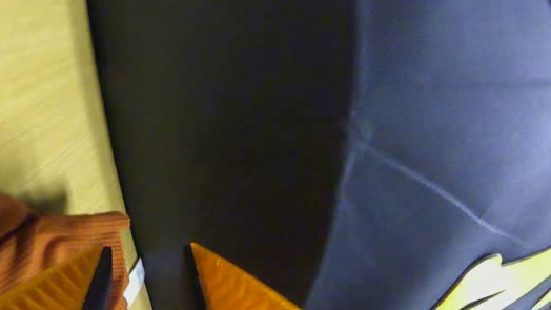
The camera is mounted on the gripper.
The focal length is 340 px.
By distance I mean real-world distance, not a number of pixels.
Input: How far is pixel (118,180) from pixel (160,189)? Reply in plain English.
Output: Going straight from pixel (118,180) to pixel (160,189) covers 4.7 cm.
Input: Please report the distance between the lens and pixel (160,189). Reply in plain English.
Output: The camera is separated from pixel (160,189) by 24.0 cm.
Input: If I'm looking through this camera, how far away is pixel (73,108)? Reply in plain English.
Output: The depth of pixel (73,108) is 18.3 cm.
Input: Is pixel (131,193) or pixel (38,297) the nearer one? Reply in plain English.
Output: Comparing how far pixel (131,193) and pixel (38,297) are from the camera, the nearer is pixel (38,297).
Input: How far away from the viewer does pixel (164,123) sit? Reply in plain English.
Output: Measured from the camera, pixel (164,123) is 20.7 cm away.
Input: What depth does the camera see pixel (221,246) at? Reply in plain English.
Output: Pixel (221,246) has a depth from the camera of 23.8 cm.
Input: Along the viewing direction, how far away is pixel (118,180)? Reply in plain English.
Output: Relative to the camera, pixel (118,180) sits at a depth of 25.6 cm.
